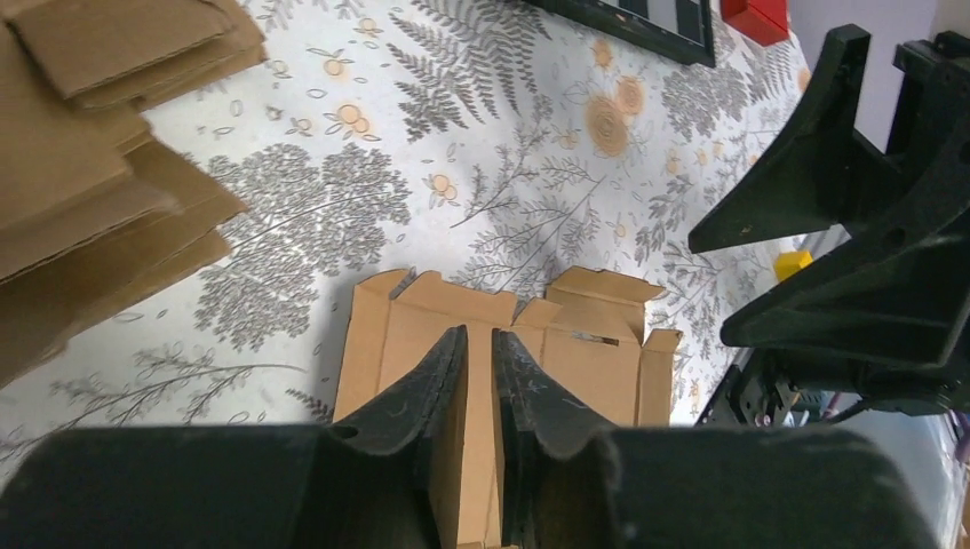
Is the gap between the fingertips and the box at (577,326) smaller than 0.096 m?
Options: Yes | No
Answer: No
